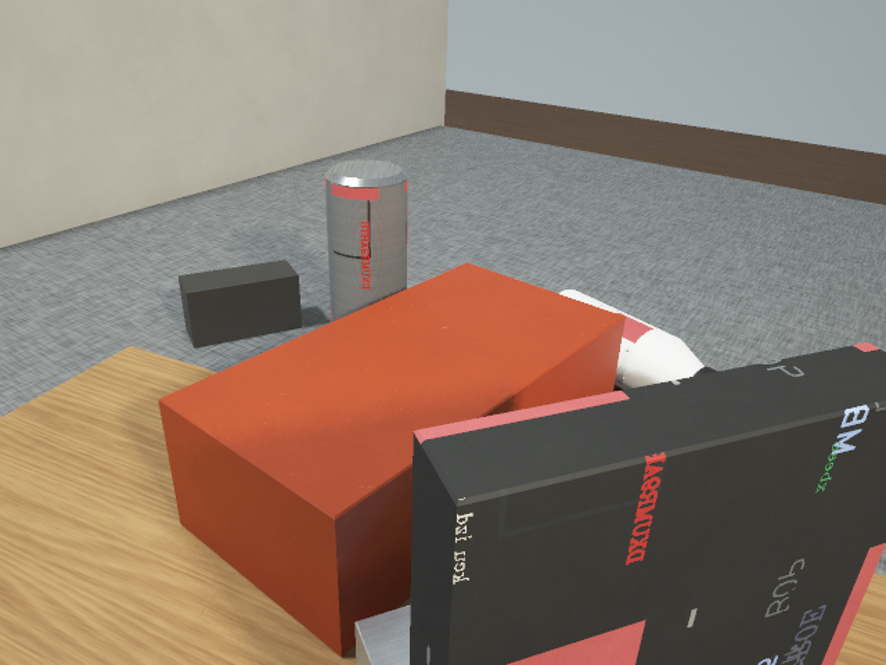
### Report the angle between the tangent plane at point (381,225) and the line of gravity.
Approx. 0 degrees

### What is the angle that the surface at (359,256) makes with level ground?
Approx. 90 degrees

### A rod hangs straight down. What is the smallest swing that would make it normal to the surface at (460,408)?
Approx. 0 degrees

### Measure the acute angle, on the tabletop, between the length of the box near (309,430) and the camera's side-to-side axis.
Approx. 50 degrees

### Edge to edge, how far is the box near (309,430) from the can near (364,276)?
Approx. 30 mm

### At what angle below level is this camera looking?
Approx. 28 degrees

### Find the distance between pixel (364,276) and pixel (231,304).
Approx. 114 mm

